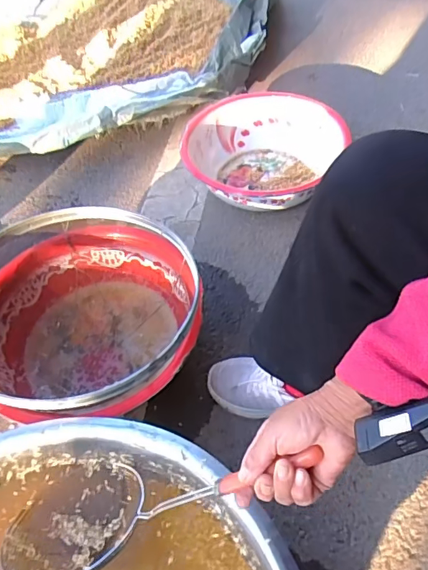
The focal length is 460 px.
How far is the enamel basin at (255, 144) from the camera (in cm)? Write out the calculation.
Endpoints: (180, 142), (351, 142)
Physical size ≈ 39.7 cm
Apparent size = 351 - 180 = 171 px
Distance = focal length * physical size / apparent size = 460 * 39.7 / 171 = 106.8 cm
